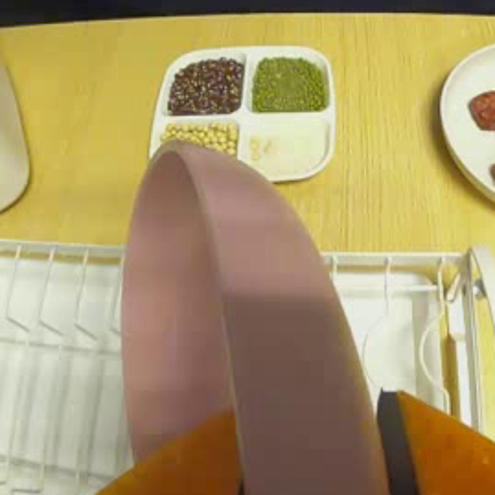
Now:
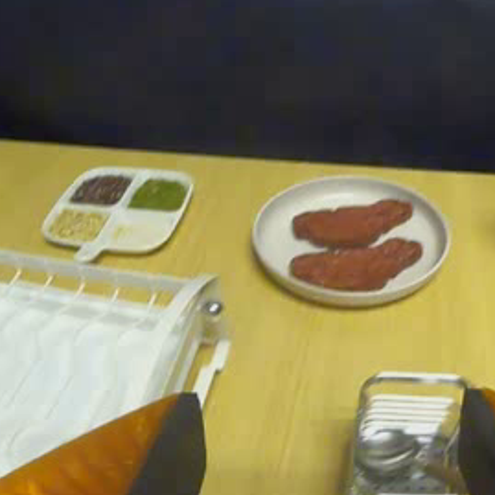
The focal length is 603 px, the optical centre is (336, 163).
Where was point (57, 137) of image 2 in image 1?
[103, 9]
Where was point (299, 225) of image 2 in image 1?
[481, 114]
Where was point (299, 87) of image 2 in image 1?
out of view
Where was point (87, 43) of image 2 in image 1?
out of view
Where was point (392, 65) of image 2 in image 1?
out of view
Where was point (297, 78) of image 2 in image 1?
out of view
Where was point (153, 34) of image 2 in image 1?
out of view
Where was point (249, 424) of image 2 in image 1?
out of view
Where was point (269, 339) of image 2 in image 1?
out of view
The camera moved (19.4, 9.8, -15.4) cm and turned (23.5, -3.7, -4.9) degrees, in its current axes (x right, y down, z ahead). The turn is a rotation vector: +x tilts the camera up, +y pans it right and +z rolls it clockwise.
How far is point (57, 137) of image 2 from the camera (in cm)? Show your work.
Same point in image 1: (103, 9)
Lens distortion: too large to triangulate
Estimated depth ≈ 83.5 cm
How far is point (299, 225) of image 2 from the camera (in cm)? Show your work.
Same point in image 1: (481, 114)
Lens distortion: too large to triangulate
Estimated depth ≈ 63.3 cm
